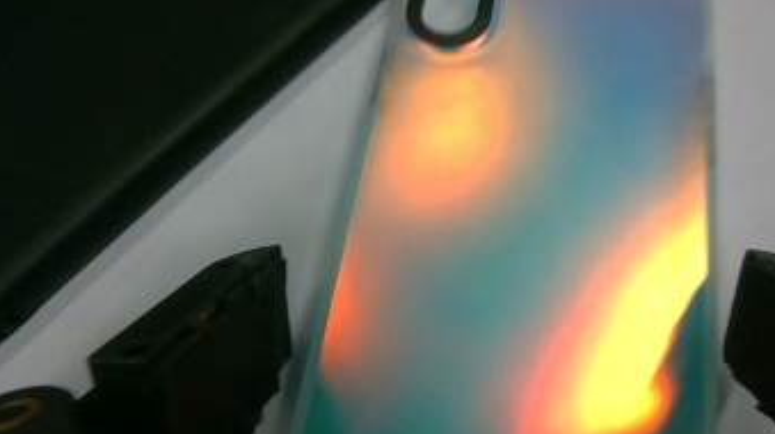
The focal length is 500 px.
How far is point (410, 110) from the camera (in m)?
0.114
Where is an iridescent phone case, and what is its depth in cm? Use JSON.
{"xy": [515, 277], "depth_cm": 10.4}
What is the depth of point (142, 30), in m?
0.109
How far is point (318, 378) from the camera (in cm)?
9.7
